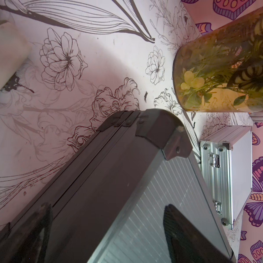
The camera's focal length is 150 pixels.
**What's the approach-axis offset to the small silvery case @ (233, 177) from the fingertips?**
8.1 in

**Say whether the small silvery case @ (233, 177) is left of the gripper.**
no

